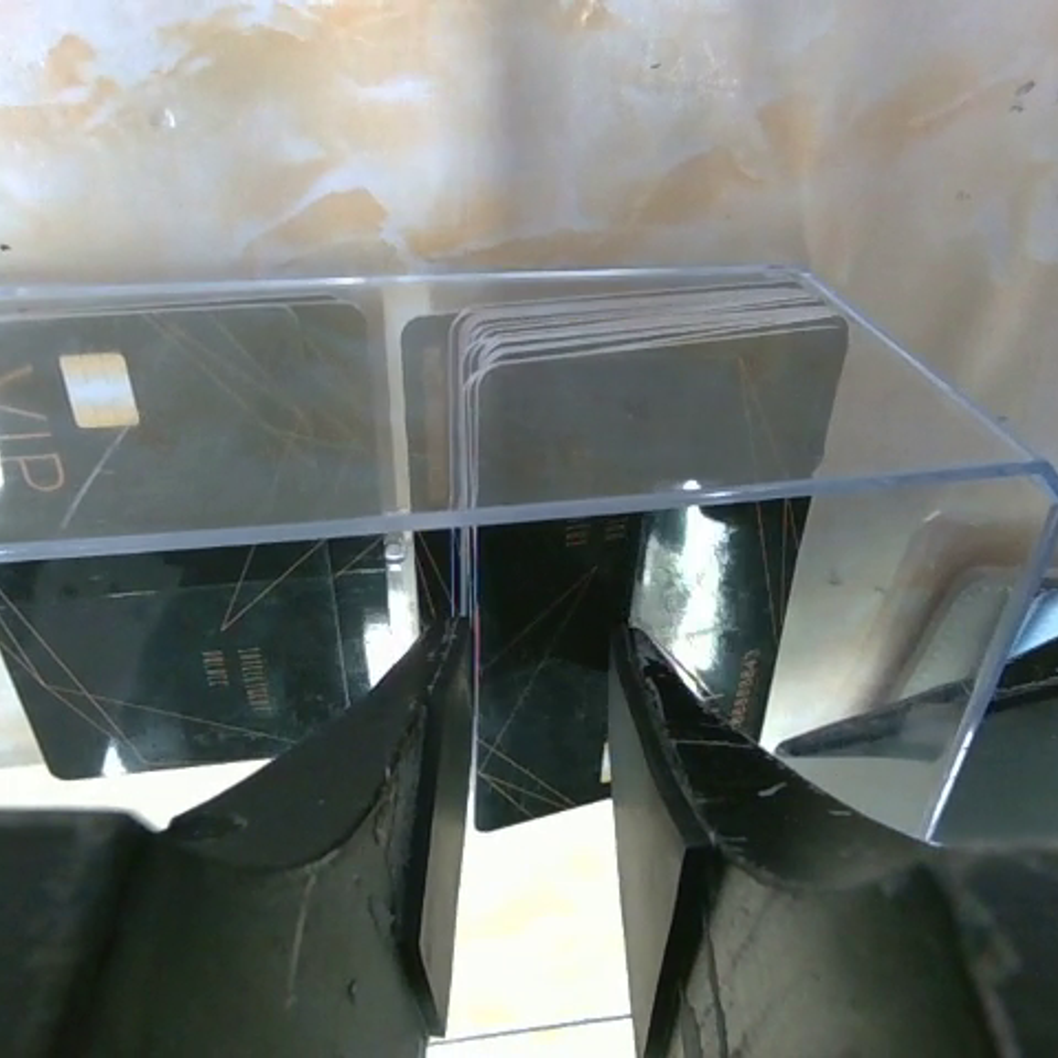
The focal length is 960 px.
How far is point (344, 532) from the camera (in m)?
0.142
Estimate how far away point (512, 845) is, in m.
0.212
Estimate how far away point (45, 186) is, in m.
0.121
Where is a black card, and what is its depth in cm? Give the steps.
Location: (166, 419)
Edges: (127, 311), (143, 533)
Size in the image = sqrt((143 - 127)**2 + (533 - 311)**2) = 223 px
Real size ~ 3.2 cm
Depth = focal length * real size / size in the image = 960 * 3.2 / 223 = 13.8 cm
